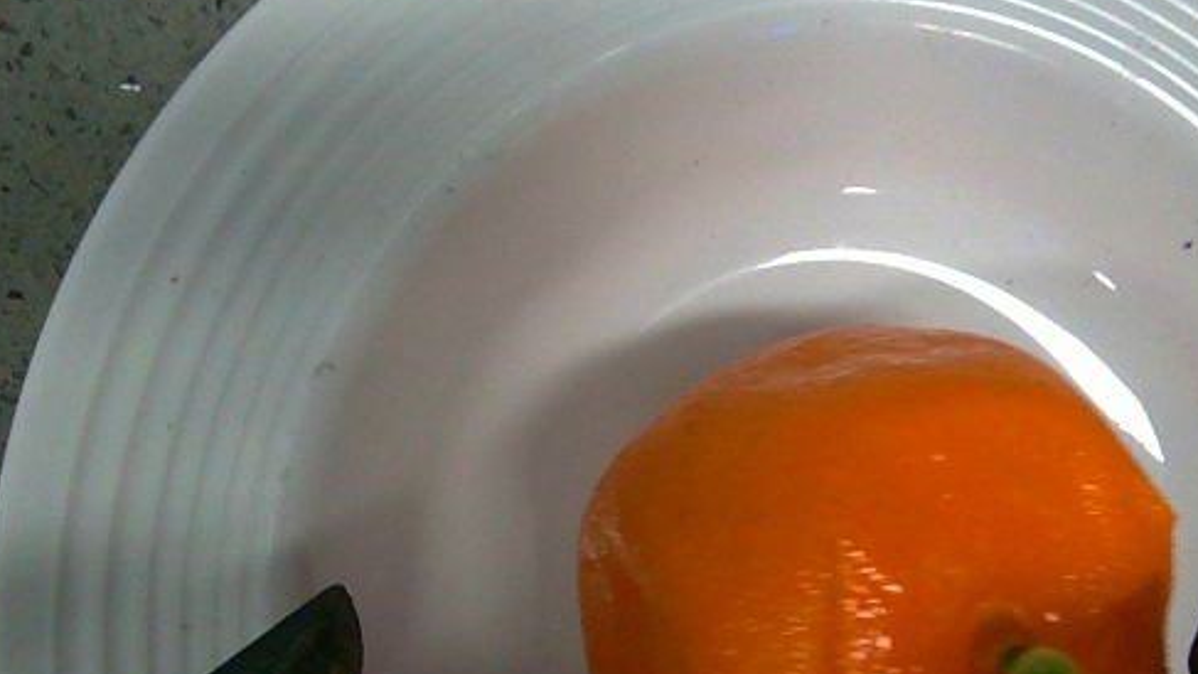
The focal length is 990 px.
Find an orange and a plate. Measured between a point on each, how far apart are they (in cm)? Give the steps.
Orange: pixel (876, 633), depth ≈ 8.8 cm
Plate: pixel (215, 338), depth ≈ 11.6 cm
Difference across the image ≈ 7.9 cm
Depth difference = 11.6 - 8.8 = 2.8 cm
Distance = sqrt(difference across the image^2 + depth difference^2) = sqrt(7.9^2 + 2.8^2) = 8.4 cm
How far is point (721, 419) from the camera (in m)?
0.104
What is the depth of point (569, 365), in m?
0.147
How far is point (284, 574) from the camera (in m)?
0.120
